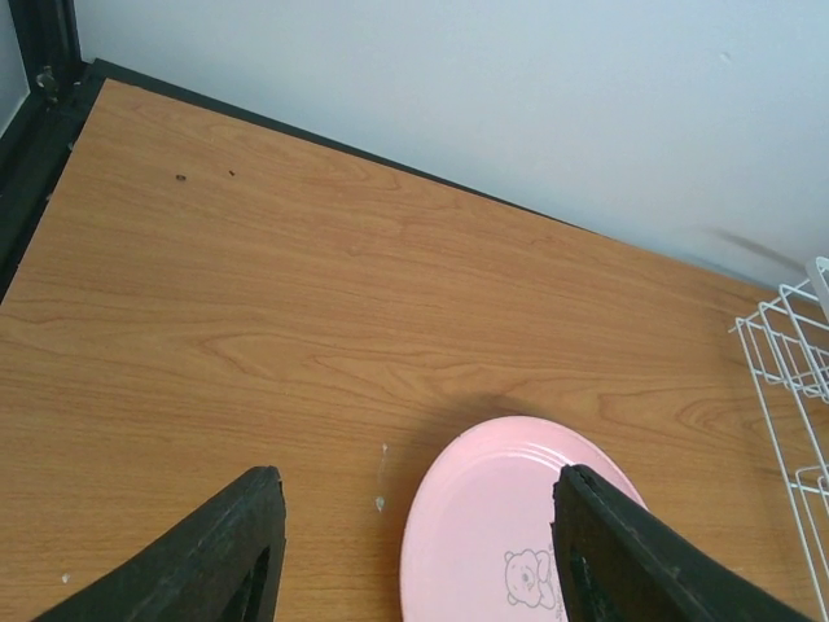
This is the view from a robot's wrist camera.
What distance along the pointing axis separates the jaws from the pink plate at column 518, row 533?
Looks like 16.9 cm.

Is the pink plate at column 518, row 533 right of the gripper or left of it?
Pretty sure it's right.

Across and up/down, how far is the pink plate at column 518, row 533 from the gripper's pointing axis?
The gripper should go 6.8 cm to the right and 19.8 cm down.

